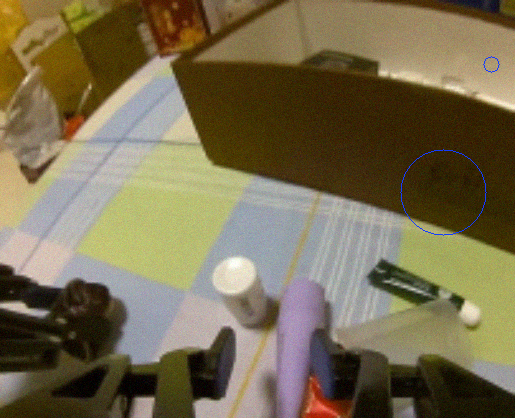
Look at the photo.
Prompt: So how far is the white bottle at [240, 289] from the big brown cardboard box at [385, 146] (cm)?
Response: 13.7 cm.

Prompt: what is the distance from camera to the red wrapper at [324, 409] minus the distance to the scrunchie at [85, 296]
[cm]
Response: -8.3 cm.

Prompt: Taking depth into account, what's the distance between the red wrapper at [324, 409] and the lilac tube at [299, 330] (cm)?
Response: 5.0 cm.

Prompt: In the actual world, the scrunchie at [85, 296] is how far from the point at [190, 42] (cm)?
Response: 54.0 cm.

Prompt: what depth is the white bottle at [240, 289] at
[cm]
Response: 18.8 cm.

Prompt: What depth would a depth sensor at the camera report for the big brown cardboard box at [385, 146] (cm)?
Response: 21.9 cm.

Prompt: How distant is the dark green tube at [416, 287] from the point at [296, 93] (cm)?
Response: 15.6 cm.

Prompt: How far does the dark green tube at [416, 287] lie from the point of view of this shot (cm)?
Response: 20.2 cm.

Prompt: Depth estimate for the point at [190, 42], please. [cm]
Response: 59.3 cm.

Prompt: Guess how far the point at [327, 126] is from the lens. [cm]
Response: 23.6 cm.

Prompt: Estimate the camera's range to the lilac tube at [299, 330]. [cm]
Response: 17.8 cm.

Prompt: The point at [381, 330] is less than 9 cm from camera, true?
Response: No.

